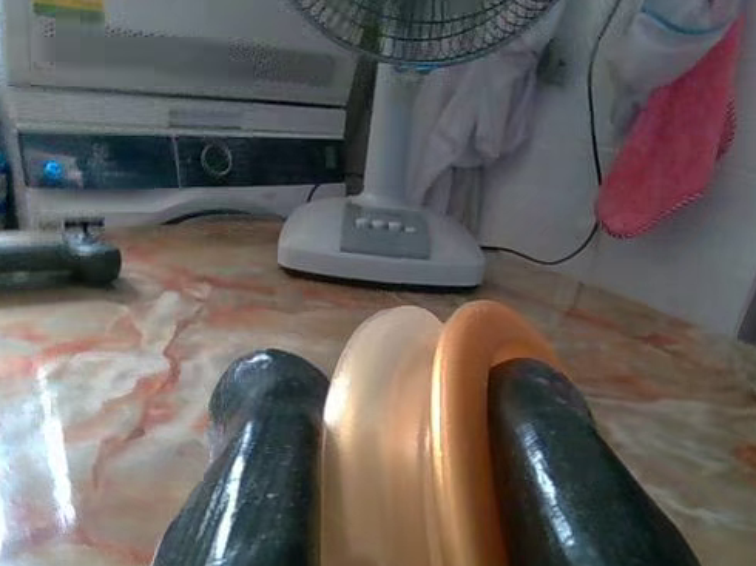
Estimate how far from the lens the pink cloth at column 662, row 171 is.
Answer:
It's roughly 30.5in from the lens.
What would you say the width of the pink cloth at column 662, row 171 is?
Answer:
4.2in, roughly.
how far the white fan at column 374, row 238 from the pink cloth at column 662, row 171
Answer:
Looks like 15.3in.
